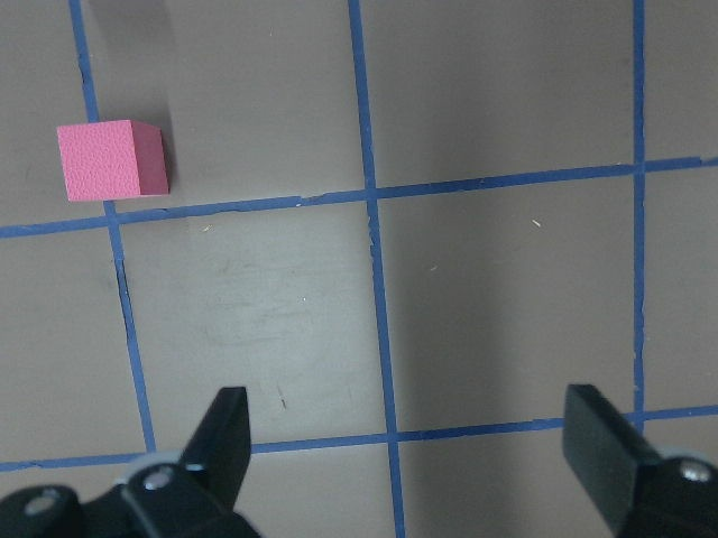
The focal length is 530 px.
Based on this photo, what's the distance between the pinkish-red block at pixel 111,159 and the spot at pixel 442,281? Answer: A string stretched from the pinkish-red block at pixel 111,159 to the spot at pixel 442,281 would measure 11.7 inches.
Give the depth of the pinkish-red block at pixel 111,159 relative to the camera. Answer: Measured from the camera, the pinkish-red block at pixel 111,159 is 16.2 inches away.
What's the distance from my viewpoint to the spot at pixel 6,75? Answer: In camera coordinates, the spot at pixel 6,75 has a depth of 18.1 inches.
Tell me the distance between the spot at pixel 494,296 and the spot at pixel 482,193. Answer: Measured in 3D, the distance from the spot at pixel 494,296 to the spot at pixel 482,193 is 3.8 inches.
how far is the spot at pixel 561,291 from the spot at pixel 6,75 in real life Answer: The spot at pixel 6,75 and the spot at pixel 561,291 are 21.0 inches apart.
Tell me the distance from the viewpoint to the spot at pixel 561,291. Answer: In this image, the depth of the spot at pixel 561,291 is roughly 19.1 inches.
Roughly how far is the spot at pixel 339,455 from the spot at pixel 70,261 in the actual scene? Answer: The Euclidean distance from the spot at pixel 339,455 to the spot at pixel 70,261 measures 12.4 inches.
